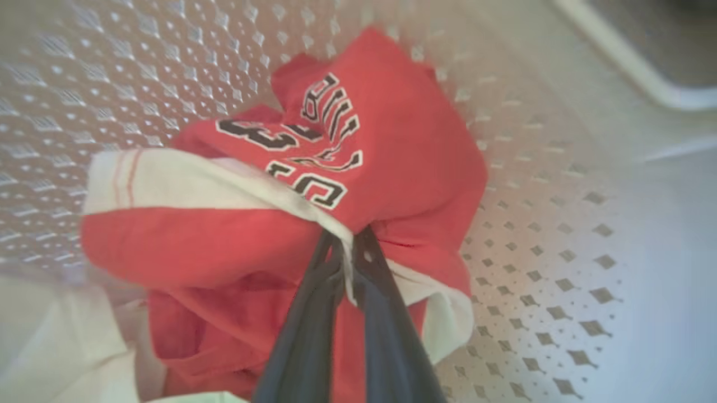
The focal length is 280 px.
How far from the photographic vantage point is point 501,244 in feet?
0.448

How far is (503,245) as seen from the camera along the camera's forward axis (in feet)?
0.445

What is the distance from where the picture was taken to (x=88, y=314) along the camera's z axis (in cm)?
11.9

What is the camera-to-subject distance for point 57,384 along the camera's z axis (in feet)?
0.366

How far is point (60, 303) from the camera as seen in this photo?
0.378 feet

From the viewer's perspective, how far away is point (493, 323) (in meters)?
0.141

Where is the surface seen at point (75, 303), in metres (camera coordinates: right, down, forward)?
(-0.126, 0.049, 0.117)

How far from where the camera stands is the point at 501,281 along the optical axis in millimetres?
139

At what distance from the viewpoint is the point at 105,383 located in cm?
11.7

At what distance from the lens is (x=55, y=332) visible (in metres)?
0.113
